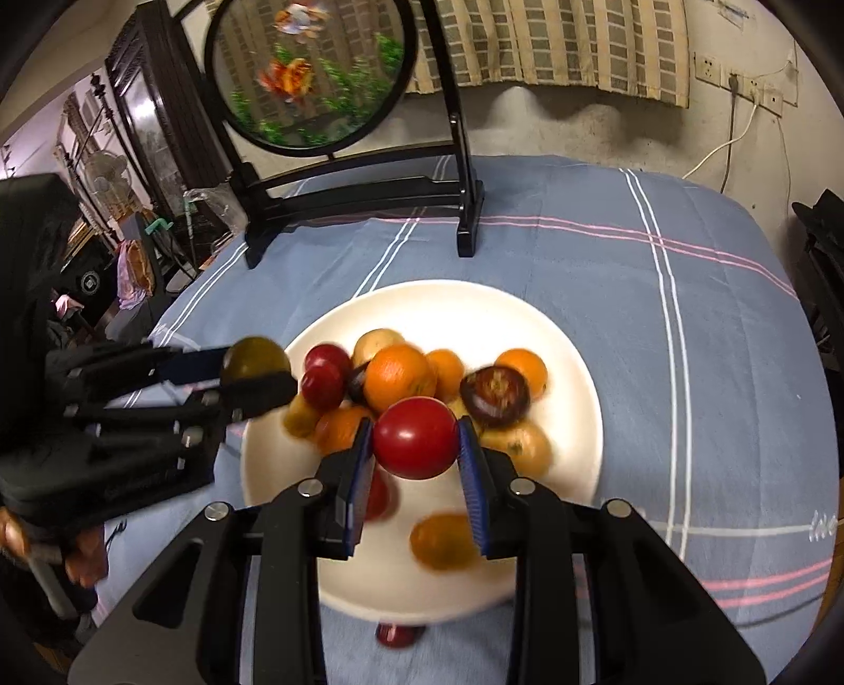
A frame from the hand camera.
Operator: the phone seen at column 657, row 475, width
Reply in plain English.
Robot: This photo doesn't show any phone.
